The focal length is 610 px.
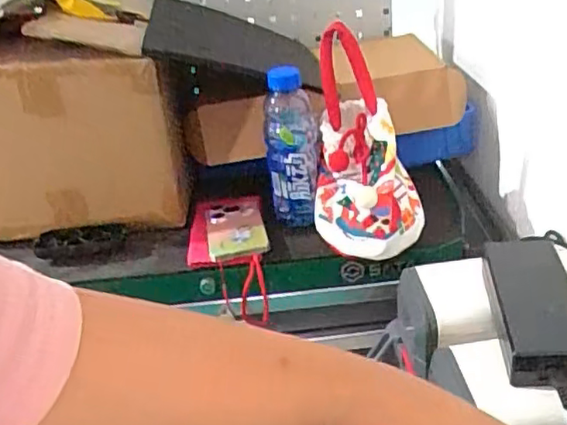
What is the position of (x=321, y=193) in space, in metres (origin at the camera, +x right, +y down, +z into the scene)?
(0.050, -0.025, 0.789)

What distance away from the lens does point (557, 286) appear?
1.917 feet

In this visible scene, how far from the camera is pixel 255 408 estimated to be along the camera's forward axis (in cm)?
26.4

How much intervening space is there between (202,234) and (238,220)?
5.6 cm

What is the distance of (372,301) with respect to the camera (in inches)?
31.07

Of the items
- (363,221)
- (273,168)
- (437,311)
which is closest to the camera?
(437,311)

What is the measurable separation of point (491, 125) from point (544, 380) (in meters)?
0.548

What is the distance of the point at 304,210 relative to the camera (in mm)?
805

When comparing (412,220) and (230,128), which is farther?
(230,128)

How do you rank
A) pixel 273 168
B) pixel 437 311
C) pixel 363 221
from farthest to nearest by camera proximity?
pixel 273 168, pixel 363 221, pixel 437 311

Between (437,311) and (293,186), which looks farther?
(293,186)

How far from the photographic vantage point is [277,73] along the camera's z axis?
0.786m

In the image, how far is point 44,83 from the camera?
77.6cm

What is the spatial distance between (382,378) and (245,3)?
86.8cm

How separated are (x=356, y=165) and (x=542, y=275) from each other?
0.259m

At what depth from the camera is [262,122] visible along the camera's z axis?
806mm

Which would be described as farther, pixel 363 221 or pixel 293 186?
pixel 293 186

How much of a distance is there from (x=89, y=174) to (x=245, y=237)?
22.8 cm

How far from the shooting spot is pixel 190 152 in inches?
36.17

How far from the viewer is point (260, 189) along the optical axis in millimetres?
864

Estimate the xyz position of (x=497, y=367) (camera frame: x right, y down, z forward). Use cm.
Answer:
(19.4, 14.1, 53.0)

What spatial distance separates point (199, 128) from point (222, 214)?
132 millimetres

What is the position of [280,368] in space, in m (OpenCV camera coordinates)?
(-0.001, 0.070, 0.275)
